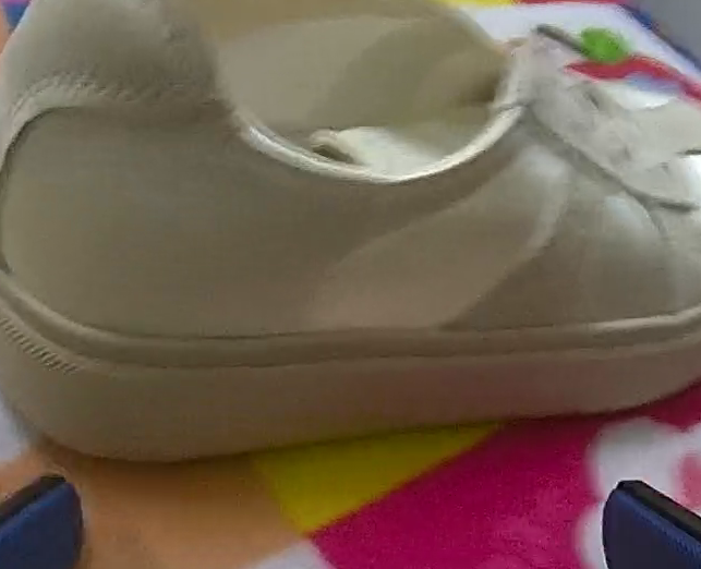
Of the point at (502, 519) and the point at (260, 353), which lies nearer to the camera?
the point at (260, 353)
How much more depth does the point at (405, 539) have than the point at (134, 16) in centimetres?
approximately 5.5 cm
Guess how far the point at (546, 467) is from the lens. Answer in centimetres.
approximately 19.9 cm
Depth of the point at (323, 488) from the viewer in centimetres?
approximately 17.6 cm
